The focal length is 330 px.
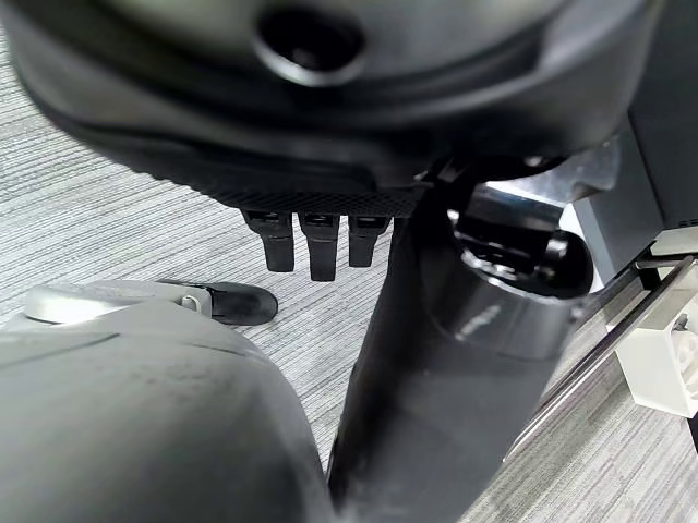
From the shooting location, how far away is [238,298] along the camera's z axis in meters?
0.556

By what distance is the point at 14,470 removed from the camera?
0.085 m

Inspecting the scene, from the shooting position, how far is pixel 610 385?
0.924m

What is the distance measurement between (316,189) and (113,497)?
93 millimetres

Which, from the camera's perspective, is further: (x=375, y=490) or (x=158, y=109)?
(x=375, y=490)

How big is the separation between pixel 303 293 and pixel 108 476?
0.541 metres

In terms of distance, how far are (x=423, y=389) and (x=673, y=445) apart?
148.6cm

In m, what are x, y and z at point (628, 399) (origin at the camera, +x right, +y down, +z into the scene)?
(0.763, 0.362, 0.957)

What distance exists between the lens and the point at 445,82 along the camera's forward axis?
0.151ft

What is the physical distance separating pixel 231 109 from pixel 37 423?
121 millimetres

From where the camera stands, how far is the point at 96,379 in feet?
0.411

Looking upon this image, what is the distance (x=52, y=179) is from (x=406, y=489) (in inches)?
26.25

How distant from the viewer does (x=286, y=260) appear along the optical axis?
0.530 feet

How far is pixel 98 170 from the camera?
0.517 m

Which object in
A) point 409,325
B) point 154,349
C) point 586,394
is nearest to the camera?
point 409,325

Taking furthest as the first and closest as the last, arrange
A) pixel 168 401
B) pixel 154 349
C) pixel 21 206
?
pixel 21 206 → pixel 154 349 → pixel 168 401

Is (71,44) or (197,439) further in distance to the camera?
(197,439)

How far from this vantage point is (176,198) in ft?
1.812

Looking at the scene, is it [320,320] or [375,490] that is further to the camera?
[320,320]

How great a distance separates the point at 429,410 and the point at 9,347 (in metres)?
0.193

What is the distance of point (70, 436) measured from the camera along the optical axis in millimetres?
99

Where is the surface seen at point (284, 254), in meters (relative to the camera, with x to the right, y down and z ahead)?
(-0.038, -0.009, 0.154)

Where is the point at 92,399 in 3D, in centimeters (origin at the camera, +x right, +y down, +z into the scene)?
(-9.5, 4.4, 11.5)
